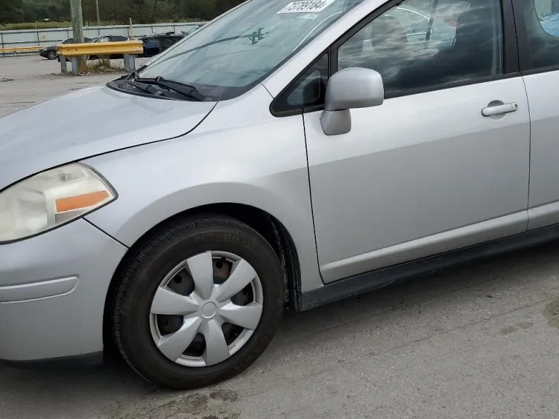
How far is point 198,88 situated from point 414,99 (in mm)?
981

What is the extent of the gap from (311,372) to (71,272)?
43.3 inches

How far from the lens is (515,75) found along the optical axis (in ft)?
12.0

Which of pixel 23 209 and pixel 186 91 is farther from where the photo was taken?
pixel 186 91

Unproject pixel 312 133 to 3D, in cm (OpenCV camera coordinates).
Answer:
(14, -32, 314)

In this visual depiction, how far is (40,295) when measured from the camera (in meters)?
2.75

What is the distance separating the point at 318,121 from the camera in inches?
125

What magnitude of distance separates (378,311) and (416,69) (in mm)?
1230

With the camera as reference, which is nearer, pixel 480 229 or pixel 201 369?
pixel 201 369

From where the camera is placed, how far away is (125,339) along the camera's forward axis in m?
2.89

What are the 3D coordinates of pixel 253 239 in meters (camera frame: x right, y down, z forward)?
(-0.10, 0.12, 3.03)

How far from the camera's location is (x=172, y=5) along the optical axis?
63.8 meters

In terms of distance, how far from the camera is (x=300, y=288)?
3.27 m

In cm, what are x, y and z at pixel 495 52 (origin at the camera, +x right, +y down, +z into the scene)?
(106, -77, 363)

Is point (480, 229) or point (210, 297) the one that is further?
point (480, 229)

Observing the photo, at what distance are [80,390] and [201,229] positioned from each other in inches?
35.2

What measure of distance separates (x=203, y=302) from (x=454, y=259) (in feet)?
4.40

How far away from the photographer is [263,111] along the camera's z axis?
10.1 ft

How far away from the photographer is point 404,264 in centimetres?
350

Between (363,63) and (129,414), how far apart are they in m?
1.76

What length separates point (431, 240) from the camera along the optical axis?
3.52 metres
